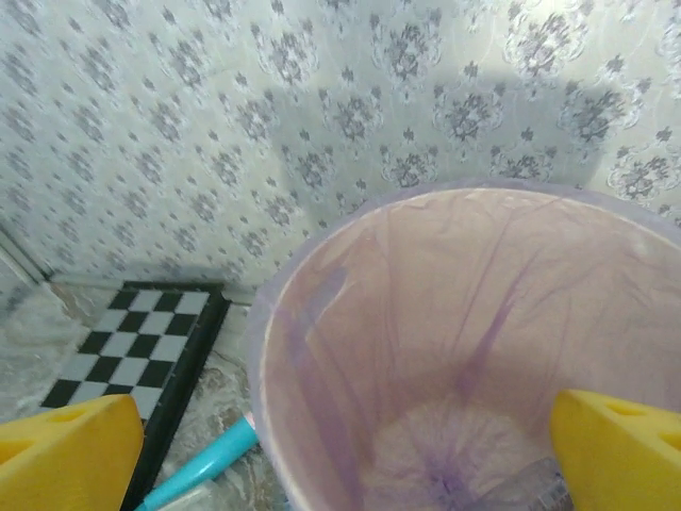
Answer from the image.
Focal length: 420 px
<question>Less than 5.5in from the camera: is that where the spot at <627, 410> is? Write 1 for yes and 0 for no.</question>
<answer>1</answer>
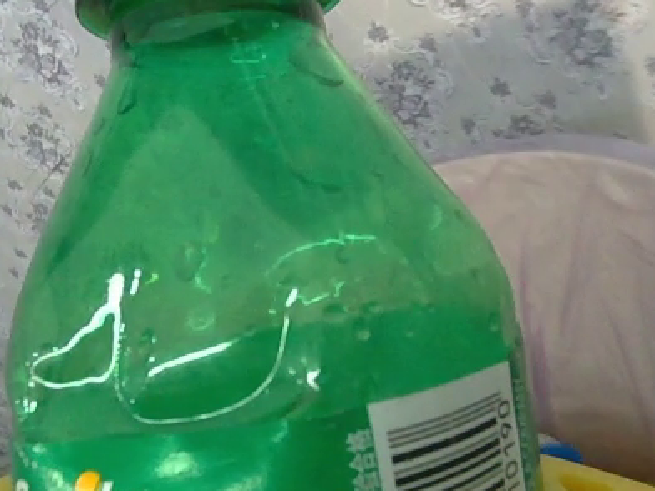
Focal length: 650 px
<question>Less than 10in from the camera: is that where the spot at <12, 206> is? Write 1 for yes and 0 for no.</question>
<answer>0</answer>
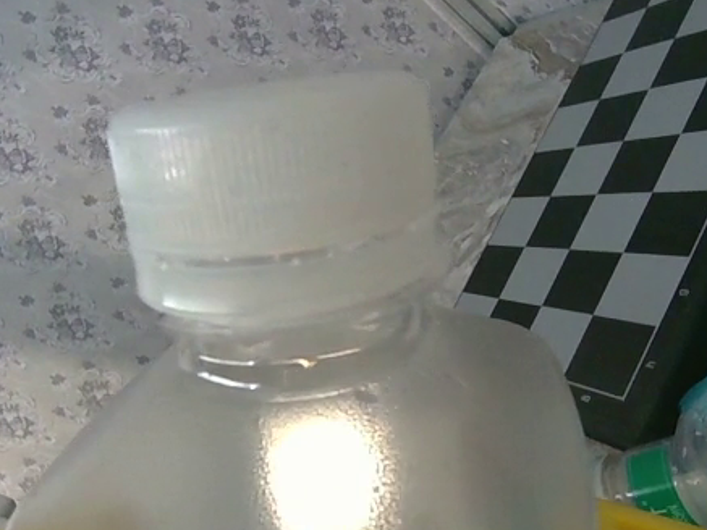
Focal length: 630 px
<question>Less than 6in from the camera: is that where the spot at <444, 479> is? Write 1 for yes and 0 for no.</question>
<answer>1</answer>
